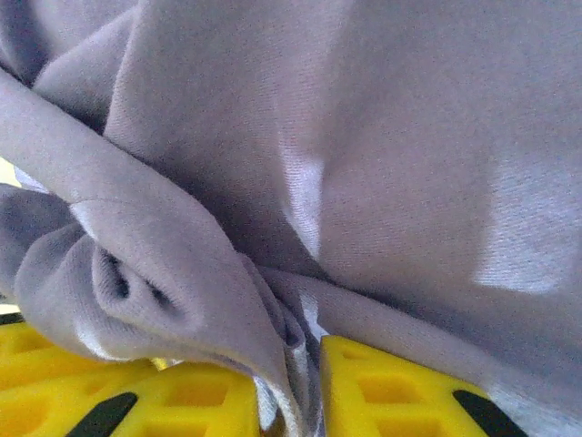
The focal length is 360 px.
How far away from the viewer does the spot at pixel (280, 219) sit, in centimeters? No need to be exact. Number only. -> 9
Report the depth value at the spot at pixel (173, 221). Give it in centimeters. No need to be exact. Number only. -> 7
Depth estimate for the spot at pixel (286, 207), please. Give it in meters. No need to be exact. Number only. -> 0.08
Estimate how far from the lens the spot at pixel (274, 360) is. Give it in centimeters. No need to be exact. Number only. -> 7
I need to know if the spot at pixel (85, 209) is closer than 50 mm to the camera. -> Nope.
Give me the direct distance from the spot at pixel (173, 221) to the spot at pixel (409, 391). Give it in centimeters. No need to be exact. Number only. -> 6
